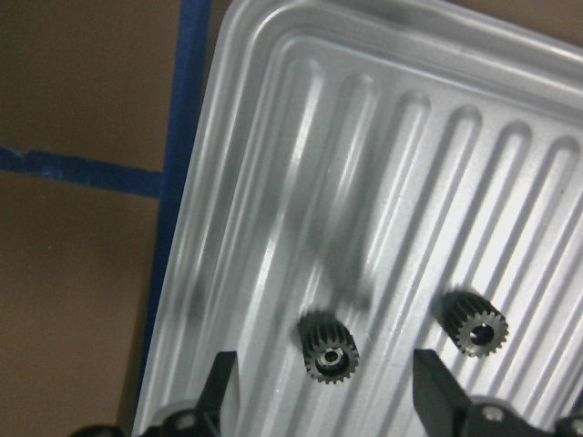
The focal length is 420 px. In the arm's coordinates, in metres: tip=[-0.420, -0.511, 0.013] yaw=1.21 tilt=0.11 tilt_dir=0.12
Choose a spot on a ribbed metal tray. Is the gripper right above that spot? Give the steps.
Ribbed metal tray: at (274, 137)
Going straight down, the gripper lands at: (323, 366)
Offset right in the picture ≈ -0.016 m
Offset up in the picture ≈ 0.087 m
Picture right, in the arm's axes = (cos(yaw), sin(yaw)) = (cos(1.21), sin(1.21)) = (0.353, 0.936)
Picture up, in the arm's axes = (-sin(yaw), cos(yaw)) = (-0.936, 0.353)
Move = offset right * picture right + offset up * picture up = -0.016 * (0.353, 0.936) + 0.087 * (-0.936, 0.353) = (-0.087, 0.016) m
Goal = tip + move = (-0.420, -0.511) + (-0.087, 0.016) = (-0.507, -0.495) m
Distance to move = sqrt((-0.087)^2 + 0.016^2) = 0.088 m
Lined up (within 0.02 m)? 0.088 >= 0.02, so no
